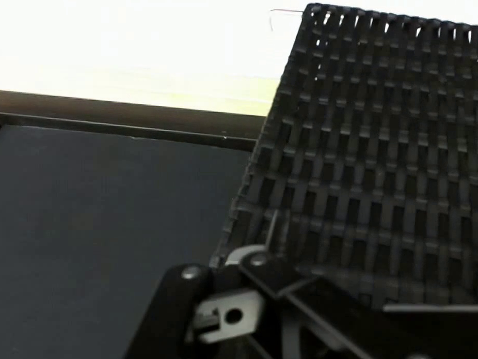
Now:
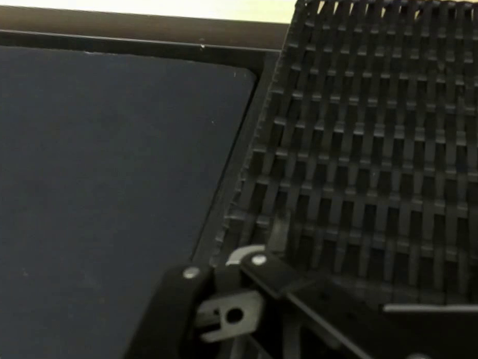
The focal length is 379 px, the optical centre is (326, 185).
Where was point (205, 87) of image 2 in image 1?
[226, 171]
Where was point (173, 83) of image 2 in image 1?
[202, 167]
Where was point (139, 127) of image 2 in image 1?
[178, 204]
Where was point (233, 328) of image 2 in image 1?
on the gripper
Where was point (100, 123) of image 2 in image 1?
[149, 199]
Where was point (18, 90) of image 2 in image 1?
[85, 170]
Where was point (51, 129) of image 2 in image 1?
[113, 204]
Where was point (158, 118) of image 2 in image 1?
[192, 196]
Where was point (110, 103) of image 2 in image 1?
[156, 183]
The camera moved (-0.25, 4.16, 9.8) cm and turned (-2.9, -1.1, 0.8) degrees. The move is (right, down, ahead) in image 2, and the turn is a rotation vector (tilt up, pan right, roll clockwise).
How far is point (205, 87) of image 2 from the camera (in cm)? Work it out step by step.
Match in image 1: (226, 171)
Lens distortion: small
Corrected for the turn = (226, 171) rotated by (2.9, 1.1, -0.8) degrees = (233, 153)
Disparity in y = 153 − 87 = 66 px
Pixels from centre = 153 − 185 = -32 px
Depth = (focal length × move down − pixels from centre × move ahead) ÷ disparity = (379 × 4.16 − (-32) × 9.8) ÷ 66 = (1576.64 − (-313.6)) ÷ 66 = 1890.24 ÷ 66 = 28.6 cm
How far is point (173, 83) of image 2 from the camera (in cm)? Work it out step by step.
Match in image 1: (202, 167)
Lens distortion: small
Corrected for the turn = (202, 167) rotated by (2.9, 1.1, -0.8) degrees = (209, 150)
Disparity in y = 150 − 83 = 67 px
Pixels from centre = 150 − 185 = -35 px
Depth = (focal length × move down − pixels from centre × move ahead) ÷ disparity = (379 × 4.16 − (-35) × 9.8) ÷ 67 = (1576.64 − (-343)) ÷ 67 = 1919.64 ÷ 67 = 28.7 cm
